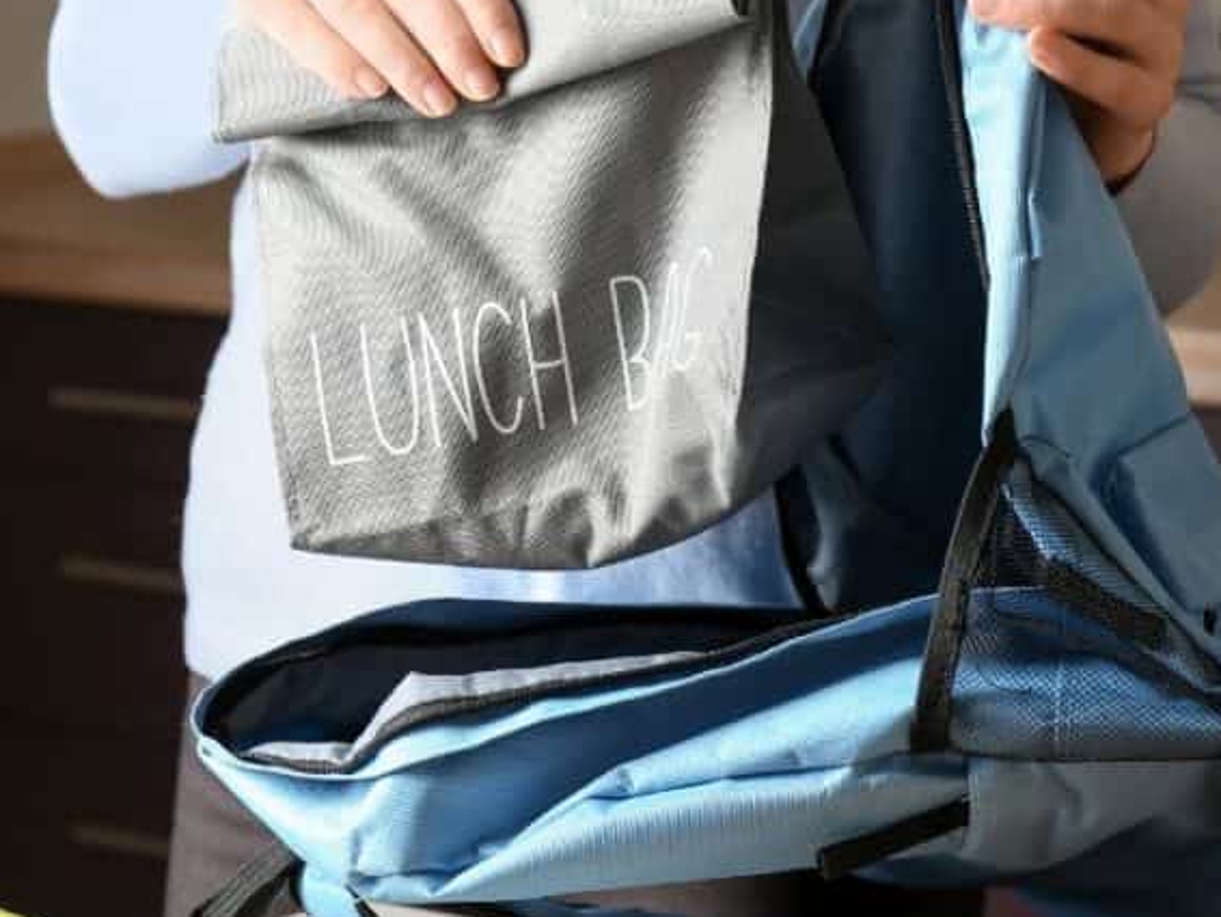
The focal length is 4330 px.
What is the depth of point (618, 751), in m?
1.435
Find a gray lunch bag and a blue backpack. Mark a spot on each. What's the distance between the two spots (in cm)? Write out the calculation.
Gray lunch bag: pixel (561, 268), depth ≈ 152.0 cm
Blue backpack: pixel (922, 635), depth ≈ 142.3 cm
Difference across the image ≈ 17.5 cm
Depth difference = 152.0 - 142.3 = 9.7 cm
Total distance = sqrt(difference across the image^2 + depth difference^2) = sqrt(17.5^2 + 9.7^2) = 20.0 cm
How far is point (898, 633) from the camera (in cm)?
142.5
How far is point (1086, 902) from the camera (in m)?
1.488
